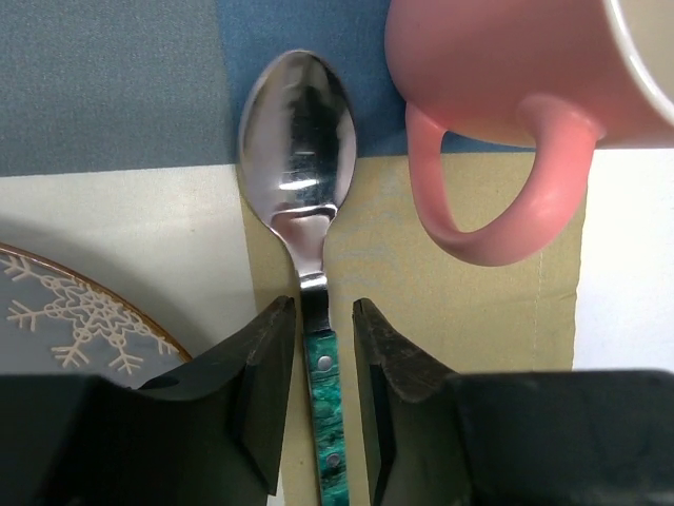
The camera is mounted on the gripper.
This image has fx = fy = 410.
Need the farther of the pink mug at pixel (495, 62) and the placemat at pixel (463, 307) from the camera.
placemat
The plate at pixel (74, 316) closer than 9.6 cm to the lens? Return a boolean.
false
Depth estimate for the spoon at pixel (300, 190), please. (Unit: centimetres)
13.5
